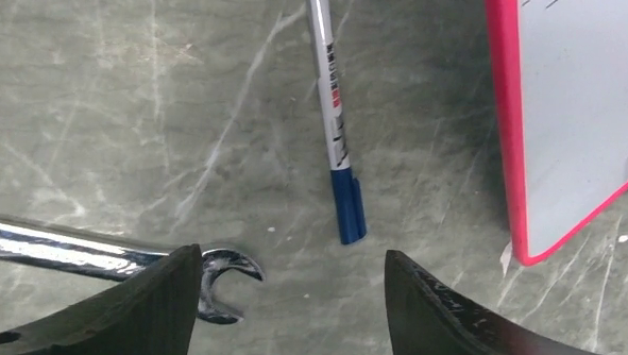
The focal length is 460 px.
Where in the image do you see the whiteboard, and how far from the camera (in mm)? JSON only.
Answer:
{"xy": [627, 72], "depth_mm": 176}

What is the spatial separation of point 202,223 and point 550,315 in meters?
0.233

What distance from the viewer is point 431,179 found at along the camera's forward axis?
0.259 m

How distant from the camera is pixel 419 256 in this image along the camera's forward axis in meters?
0.266

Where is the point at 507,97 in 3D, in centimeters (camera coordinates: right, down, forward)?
(5.8, -2.4, 14.0)

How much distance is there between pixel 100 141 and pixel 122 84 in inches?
1.14

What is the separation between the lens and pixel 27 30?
200 mm

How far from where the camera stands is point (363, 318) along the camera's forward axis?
265 mm

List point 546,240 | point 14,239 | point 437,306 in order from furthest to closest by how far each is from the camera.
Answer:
point 546,240
point 14,239
point 437,306

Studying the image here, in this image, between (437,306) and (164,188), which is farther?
(164,188)

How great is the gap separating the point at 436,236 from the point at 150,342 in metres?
0.201

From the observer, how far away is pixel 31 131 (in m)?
0.207

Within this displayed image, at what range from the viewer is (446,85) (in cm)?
25.1

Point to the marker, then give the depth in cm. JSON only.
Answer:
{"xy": [333, 104], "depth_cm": 23.0}

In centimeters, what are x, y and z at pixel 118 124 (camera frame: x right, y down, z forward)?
(-9.2, -2.4, 21.6)

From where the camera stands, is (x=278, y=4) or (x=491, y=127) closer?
(x=278, y=4)

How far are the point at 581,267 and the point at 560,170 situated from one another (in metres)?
0.136

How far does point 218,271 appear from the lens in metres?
0.235

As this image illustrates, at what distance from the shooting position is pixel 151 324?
0.097 m
